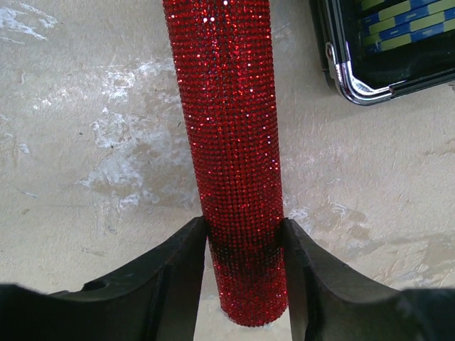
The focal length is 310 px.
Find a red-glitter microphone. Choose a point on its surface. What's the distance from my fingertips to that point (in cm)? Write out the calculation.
Where the fingertips would meet: at (244, 223), depth ≈ 14.8 cm
Red-glitter microphone: at (219, 28), depth ≈ 10.1 cm
Ahead = object depth - fingertip depth = 10.1 - 14.8 = -4.7 cm
Right of the fingertips ≈ -0.6 cm
Down from the fingertips ≈ -7.2 cm
Straight-line distance = sqrt(ahead^2 + right^2 + down^2) = sqrt((-4.7)^2 + (-0.6)^2 + (-7.2)^2) = 8.6 cm
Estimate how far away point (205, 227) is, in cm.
14.0
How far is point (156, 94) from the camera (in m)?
0.145
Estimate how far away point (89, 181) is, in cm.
15.9
